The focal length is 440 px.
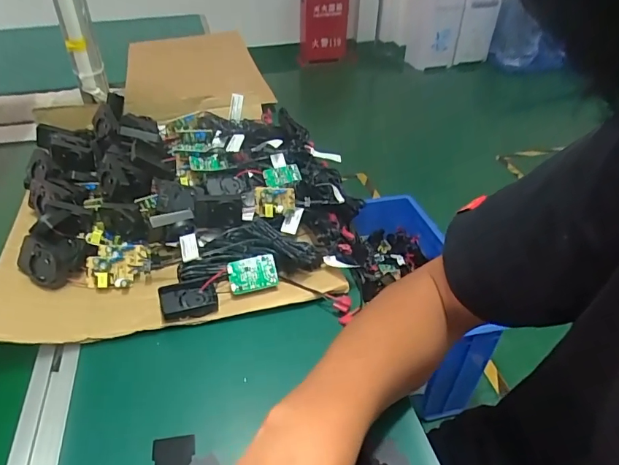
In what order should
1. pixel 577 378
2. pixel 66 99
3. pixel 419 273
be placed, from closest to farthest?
pixel 577 378 < pixel 419 273 < pixel 66 99

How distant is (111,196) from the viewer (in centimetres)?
53.5

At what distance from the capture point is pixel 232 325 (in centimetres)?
46.0

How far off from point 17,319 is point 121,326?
0.319 ft

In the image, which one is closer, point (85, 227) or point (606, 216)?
point (606, 216)

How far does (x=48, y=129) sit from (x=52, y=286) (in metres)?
0.32

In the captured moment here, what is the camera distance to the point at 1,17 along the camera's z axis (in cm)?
110.6

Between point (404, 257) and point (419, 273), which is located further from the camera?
point (404, 257)

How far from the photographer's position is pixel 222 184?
0.57 metres

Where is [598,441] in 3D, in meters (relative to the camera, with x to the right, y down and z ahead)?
(0.188, 0.136, 0.300)

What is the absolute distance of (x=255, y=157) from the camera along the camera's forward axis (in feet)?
2.04

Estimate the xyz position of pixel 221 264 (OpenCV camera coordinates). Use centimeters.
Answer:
(-10.1, 3.7, 49.8)

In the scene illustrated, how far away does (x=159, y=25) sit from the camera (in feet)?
3.76

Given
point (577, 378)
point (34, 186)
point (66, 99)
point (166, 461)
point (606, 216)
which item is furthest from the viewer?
point (66, 99)

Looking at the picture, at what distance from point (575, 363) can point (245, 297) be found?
11.85 inches

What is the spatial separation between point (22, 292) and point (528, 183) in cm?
48.7

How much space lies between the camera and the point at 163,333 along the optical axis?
1.451 feet

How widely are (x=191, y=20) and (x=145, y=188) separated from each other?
78.5 centimetres

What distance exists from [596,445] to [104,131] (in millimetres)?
671

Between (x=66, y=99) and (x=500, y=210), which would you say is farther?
(x=66, y=99)

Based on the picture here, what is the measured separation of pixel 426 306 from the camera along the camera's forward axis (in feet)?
1.24

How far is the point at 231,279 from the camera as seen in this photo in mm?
474

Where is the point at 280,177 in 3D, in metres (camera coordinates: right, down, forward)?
(-0.039, -0.074, 0.590)
